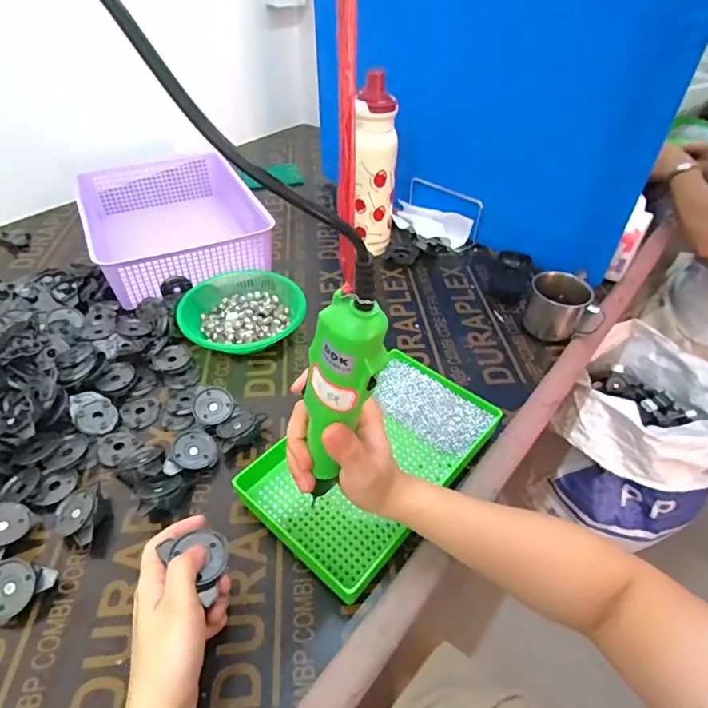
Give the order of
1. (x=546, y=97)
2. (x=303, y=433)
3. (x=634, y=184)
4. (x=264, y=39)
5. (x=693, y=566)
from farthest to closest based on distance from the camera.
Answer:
1. (x=693, y=566)
2. (x=264, y=39)
3. (x=546, y=97)
4. (x=634, y=184)
5. (x=303, y=433)

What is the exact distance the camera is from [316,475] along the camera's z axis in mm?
345

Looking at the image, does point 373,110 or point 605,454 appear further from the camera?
point 605,454

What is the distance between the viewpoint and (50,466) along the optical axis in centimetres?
45.9

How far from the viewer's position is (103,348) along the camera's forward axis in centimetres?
56.4

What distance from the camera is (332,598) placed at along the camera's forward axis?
1.266 feet

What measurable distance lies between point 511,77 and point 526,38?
4.8cm

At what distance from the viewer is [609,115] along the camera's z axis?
1.882 feet

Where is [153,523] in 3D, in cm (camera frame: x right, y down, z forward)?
(-19.0, 16.0, 43.4)

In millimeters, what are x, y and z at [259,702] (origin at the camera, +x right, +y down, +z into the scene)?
(-69, 253, 335)

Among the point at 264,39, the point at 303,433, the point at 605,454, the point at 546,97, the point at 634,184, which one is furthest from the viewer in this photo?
the point at 264,39

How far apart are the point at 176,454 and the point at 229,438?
0.176 feet

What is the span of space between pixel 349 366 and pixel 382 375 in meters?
0.29

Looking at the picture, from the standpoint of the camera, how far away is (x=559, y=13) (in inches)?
23.58

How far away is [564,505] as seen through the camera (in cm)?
89.5

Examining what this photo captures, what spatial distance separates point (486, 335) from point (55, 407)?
0.53 meters

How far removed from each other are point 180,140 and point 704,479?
1261 millimetres

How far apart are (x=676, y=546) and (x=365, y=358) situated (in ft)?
4.49

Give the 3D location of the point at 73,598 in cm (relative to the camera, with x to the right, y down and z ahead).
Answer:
(-23.4, 20.4, 38.4)

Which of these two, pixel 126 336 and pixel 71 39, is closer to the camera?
pixel 126 336

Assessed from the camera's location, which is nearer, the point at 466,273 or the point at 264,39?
the point at 466,273

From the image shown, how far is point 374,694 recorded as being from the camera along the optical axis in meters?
0.47

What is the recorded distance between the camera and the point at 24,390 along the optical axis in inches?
19.40
